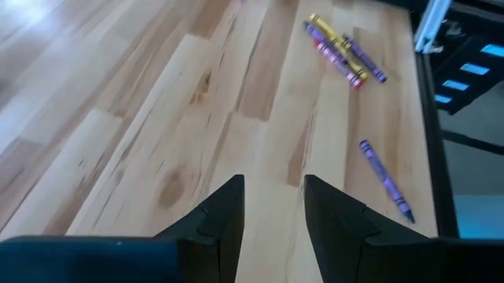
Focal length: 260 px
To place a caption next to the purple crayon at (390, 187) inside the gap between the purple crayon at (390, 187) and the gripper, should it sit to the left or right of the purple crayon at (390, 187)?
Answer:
left
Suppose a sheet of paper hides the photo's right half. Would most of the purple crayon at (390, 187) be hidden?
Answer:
yes
